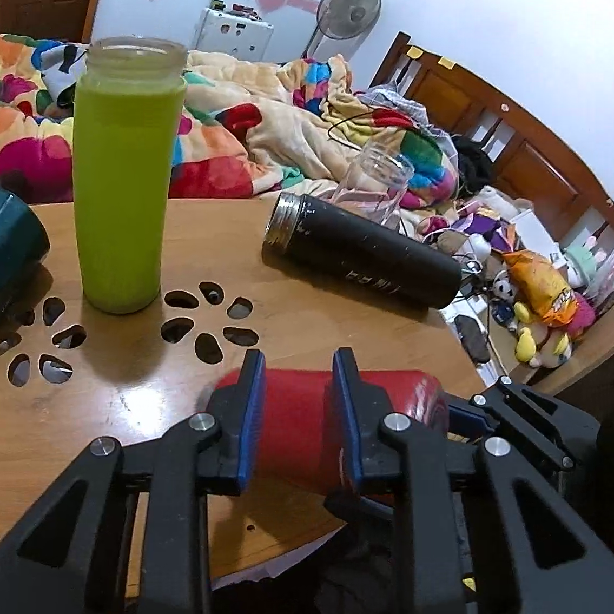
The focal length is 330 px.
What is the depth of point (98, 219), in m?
0.17
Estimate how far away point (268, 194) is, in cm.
61.2
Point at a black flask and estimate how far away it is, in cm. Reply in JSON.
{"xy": [361, 251], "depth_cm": 31.3}
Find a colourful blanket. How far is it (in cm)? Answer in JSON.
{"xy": [274, 126], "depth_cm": 63.4}
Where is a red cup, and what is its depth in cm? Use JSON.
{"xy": [301, 424], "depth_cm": 12.4}
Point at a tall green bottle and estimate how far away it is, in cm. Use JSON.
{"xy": [123, 186], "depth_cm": 15.5}
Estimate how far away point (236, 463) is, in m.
0.07
